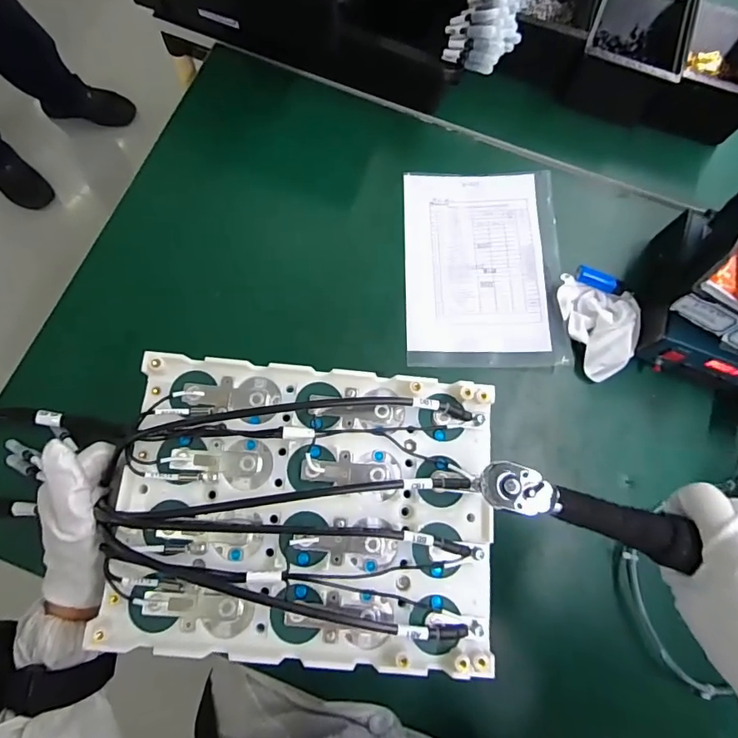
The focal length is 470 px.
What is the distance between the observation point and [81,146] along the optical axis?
65.39 inches

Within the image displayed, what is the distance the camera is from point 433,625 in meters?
0.294

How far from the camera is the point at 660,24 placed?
586 mm

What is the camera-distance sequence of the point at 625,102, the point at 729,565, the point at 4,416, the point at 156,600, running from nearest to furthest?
1. the point at 729,565
2. the point at 156,600
3. the point at 4,416
4. the point at 625,102

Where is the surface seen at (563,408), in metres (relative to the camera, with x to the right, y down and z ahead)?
(0.202, 0.040, 0.498)

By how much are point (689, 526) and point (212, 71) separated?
2.200 feet

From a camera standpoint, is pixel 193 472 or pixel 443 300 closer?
pixel 193 472

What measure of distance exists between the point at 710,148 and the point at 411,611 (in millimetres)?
640

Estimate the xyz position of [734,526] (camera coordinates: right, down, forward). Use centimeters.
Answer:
(18.7, 8.0, 25.2)

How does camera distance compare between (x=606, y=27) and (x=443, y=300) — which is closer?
(x=443, y=300)

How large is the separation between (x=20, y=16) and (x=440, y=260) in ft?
4.744

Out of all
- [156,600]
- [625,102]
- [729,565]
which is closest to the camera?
[729,565]

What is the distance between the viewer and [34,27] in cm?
123.0

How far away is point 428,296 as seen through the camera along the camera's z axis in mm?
516

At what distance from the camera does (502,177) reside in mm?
550

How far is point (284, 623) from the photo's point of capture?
29.0 centimetres

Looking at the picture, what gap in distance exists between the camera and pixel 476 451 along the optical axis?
32.4 centimetres

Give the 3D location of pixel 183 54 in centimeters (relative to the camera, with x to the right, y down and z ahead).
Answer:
(-25.9, -43.9, 63.2)

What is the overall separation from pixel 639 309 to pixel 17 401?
0.636 m

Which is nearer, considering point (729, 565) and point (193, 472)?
point (729, 565)

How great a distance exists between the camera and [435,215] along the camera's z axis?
1.765 feet

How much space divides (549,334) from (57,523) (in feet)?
1.505

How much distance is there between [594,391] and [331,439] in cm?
32.0
